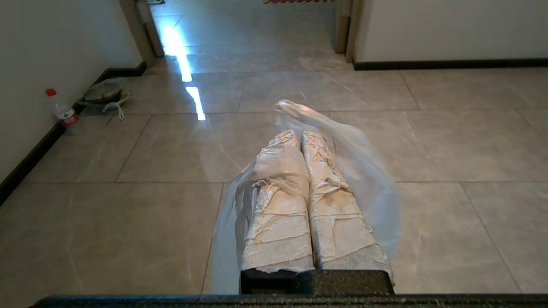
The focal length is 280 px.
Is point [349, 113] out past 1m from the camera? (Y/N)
Y
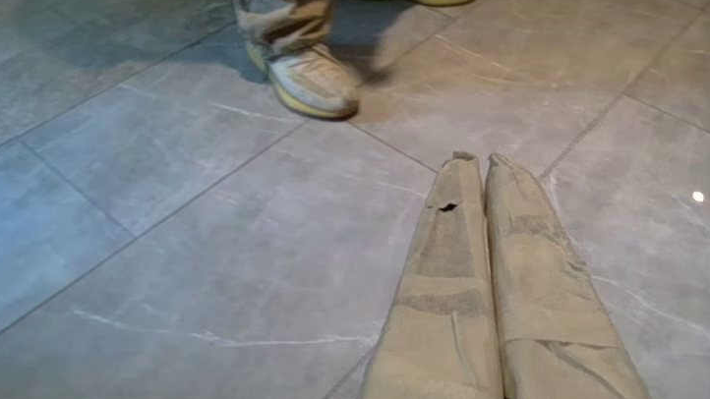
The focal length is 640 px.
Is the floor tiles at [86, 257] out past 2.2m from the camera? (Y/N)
N
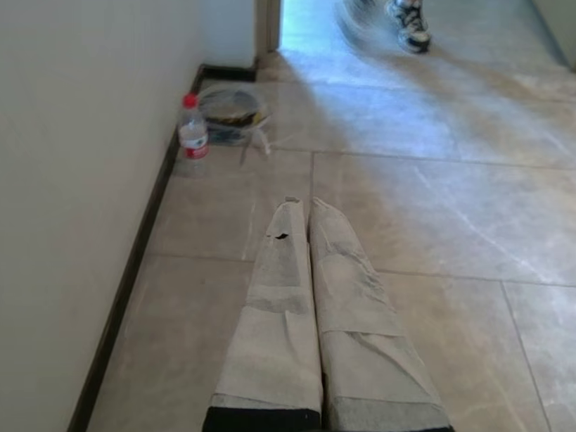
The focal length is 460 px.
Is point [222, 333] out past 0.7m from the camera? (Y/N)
Y
